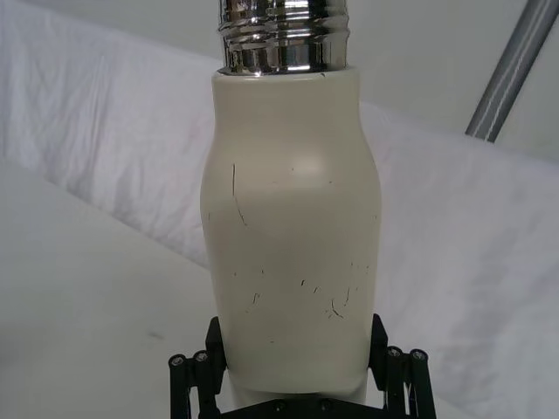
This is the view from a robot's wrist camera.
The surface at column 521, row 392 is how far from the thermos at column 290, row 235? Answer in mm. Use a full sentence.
The thermos at column 290, row 235 and the surface at column 521, row 392 sit about 533 millimeters from each other.
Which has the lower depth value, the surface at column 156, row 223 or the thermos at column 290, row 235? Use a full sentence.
From the camera's viewpoint, the closer of the surface at column 156, row 223 and the thermos at column 290, row 235 is the thermos at column 290, row 235.
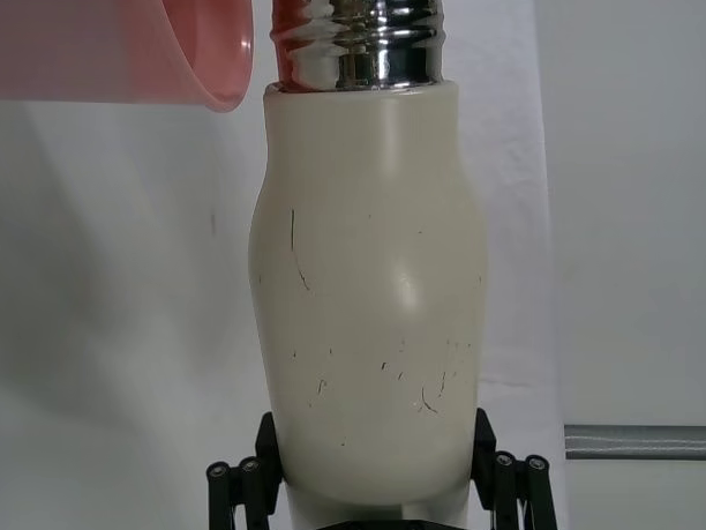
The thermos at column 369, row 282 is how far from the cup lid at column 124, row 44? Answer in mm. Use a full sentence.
The cup lid at column 124, row 44 and the thermos at column 369, row 282 sit about 72 millimeters from each other.
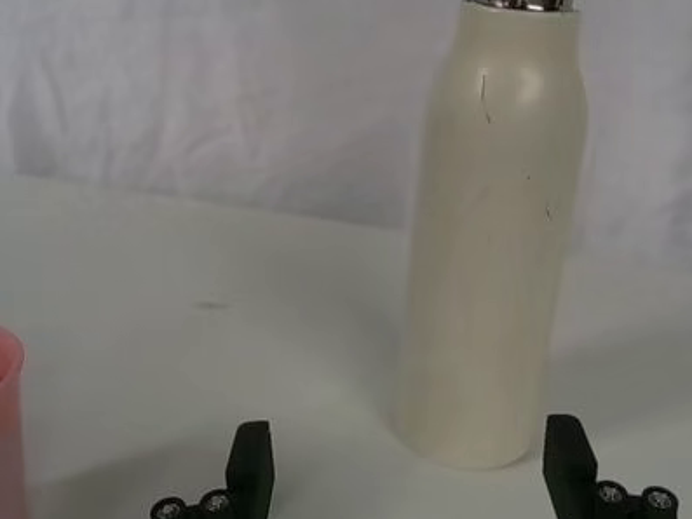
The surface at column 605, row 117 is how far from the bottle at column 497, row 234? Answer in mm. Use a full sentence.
The bottle at column 497, row 234 and the surface at column 605, row 117 sit about 341 millimeters from each other.
